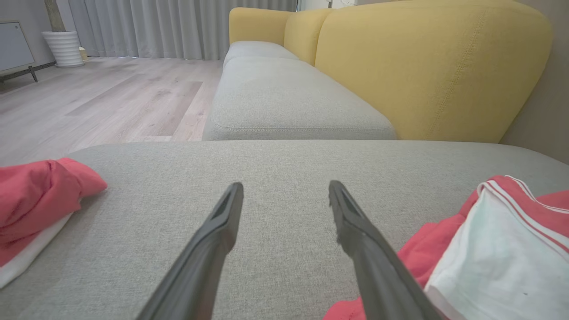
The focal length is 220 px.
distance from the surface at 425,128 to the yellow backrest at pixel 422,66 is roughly 18 cm
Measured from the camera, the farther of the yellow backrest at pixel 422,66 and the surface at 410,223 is the yellow backrest at pixel 422,66.
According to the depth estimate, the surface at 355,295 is 18 cm from the camera.
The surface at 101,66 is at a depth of 249 cm.
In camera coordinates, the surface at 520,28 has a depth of 47 cm.
